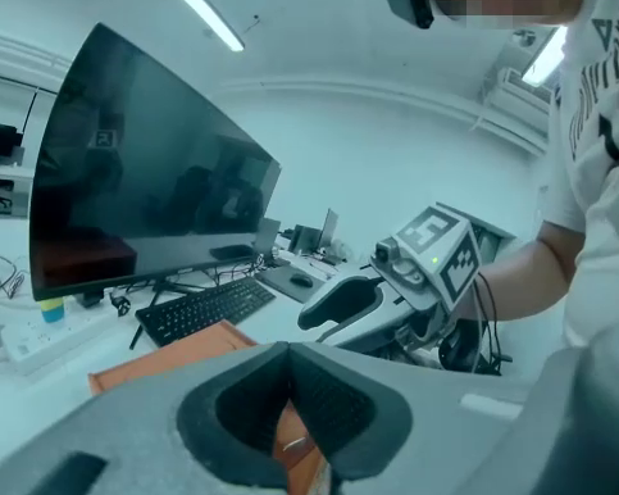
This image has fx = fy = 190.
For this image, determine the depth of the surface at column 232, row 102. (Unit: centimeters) about 313.8 centimetres
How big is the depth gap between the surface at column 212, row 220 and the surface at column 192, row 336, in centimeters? about 17.8 centimetres
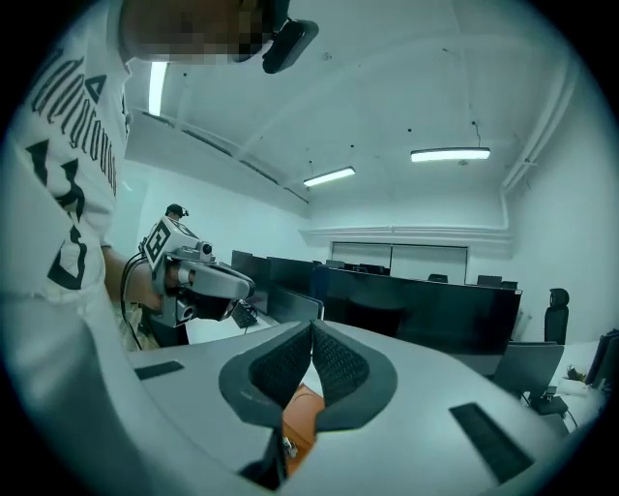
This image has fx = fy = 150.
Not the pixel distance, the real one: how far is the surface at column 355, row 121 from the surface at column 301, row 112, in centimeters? about 97.3 centimetres
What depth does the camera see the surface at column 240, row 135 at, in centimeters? about 261.5 centimetres
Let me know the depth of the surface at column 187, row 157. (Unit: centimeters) about 233.2 centimetres
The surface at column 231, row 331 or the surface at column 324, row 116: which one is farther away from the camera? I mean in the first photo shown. the surface at column 324, row 116
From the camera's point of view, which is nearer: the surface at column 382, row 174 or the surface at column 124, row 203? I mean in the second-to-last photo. the surface at column 124, row 203
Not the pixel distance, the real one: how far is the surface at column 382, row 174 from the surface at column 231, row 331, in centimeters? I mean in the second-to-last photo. about 265.1 centimetres
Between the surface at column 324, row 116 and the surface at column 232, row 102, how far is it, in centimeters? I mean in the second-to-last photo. about 206.2 centimetres
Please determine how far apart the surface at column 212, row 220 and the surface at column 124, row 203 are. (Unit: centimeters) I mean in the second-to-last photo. about 24.6 centimetres
